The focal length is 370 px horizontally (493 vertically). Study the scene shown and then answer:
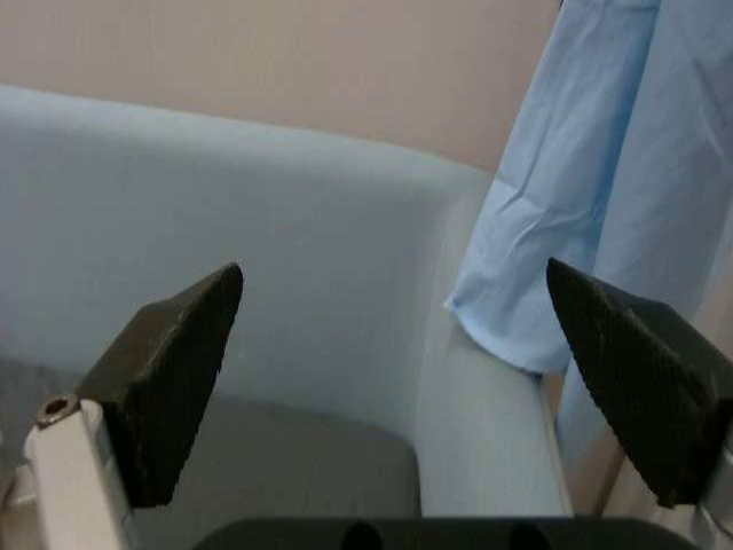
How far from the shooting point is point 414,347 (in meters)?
0.635

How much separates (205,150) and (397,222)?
0.333m

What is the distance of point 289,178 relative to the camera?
0.606 metres

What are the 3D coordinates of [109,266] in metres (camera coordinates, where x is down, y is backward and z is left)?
(-0.015, -0.668, 0.457)

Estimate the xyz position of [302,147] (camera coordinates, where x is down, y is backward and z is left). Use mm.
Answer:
(-162, -622, 101)

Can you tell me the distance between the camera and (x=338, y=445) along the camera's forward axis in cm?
66.8

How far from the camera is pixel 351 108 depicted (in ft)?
2.231

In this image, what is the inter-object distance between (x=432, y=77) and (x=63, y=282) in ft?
2.383

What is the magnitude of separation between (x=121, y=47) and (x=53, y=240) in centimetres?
29.1

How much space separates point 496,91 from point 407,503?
1.741 ft

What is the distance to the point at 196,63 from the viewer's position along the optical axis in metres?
0.686

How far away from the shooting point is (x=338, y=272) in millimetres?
626

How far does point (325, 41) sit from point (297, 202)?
0.731 ft

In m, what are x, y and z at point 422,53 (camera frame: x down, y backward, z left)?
(-0.287, -0.638, -0.100)

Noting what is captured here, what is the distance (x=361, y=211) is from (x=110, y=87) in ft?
1.737

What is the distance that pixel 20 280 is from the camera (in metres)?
0.691

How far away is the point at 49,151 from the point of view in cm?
63.0

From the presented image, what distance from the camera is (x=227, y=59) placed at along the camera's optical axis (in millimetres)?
676
